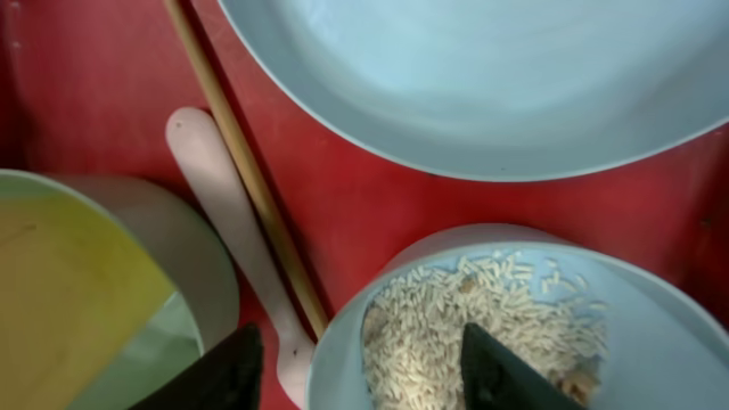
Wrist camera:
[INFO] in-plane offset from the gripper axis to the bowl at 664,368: 9.4 cm to the right, 2.2 cm down
